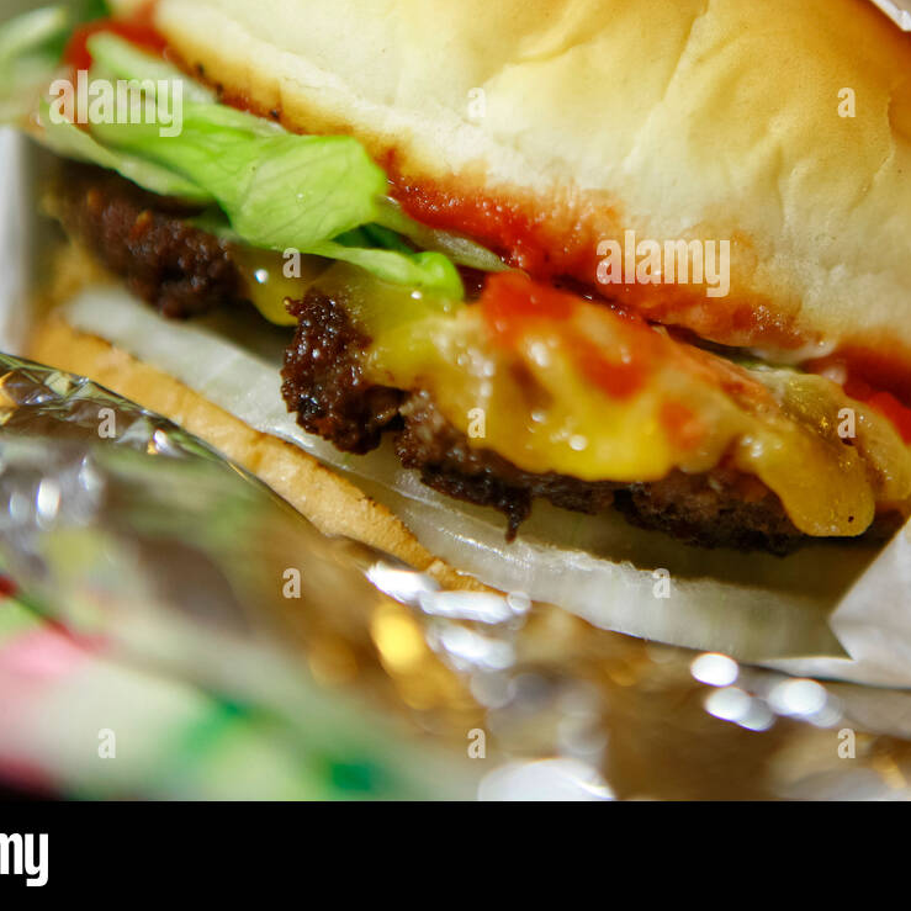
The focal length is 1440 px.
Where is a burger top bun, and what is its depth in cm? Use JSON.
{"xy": [555, 59], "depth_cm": 14.9}
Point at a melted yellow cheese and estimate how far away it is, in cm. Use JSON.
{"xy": [619, 398], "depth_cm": 14.6}
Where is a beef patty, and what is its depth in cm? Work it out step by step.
Position in the image: (384, 408)
Endpoints: (63, 222), (889, 536)
Apparent span = sqrt((889 - 63)^2 + (536 - 222)^2) = 884 px
True span: about 9.6 cm
Depth = focal length * true span / apparent span = 1440 * 9.6 / 884 = 15.6 cm
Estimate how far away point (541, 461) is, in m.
0.148
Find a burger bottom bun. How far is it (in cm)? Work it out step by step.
Position in the image: (244, 446)
Endpoints: (36, 328), (485, 587)
Apparent span = sqrt((485 - 36)^2 + (587 - 328)^2) = 518 px
True span: about 5.8 cm
Depth = focal length * true span / apparent span = 1440 * 5.8 / 518 = 16.1 cm
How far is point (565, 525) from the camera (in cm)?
16.2
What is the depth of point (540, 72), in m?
0.149
